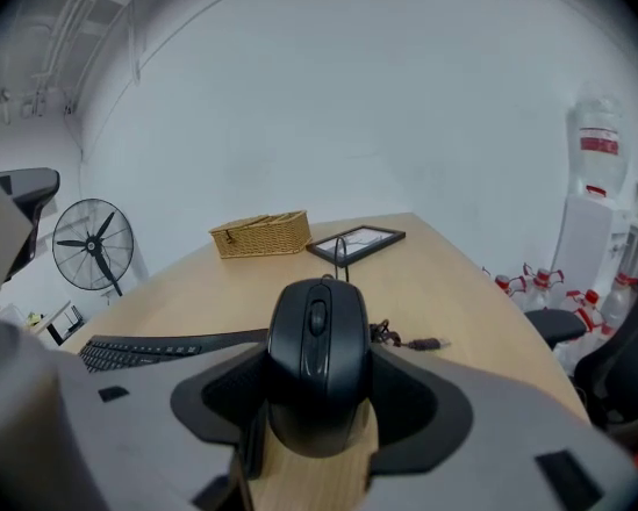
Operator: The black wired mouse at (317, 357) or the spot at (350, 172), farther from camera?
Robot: The spot at (350, 172)
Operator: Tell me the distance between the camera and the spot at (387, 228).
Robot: Approximately 49 centimeters
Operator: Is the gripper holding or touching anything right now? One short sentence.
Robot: The gripper has a black computer mouse between its jaws.
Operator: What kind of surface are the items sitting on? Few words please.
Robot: A light wood-look tabletop
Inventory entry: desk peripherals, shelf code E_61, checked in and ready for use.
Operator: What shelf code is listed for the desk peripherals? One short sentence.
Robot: The shelf code listed is E_61.
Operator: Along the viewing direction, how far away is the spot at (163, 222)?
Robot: Approximately 94 centimeters
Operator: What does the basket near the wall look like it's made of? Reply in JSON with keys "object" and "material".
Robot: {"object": "basket", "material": "woven wicker or similar fiber"}
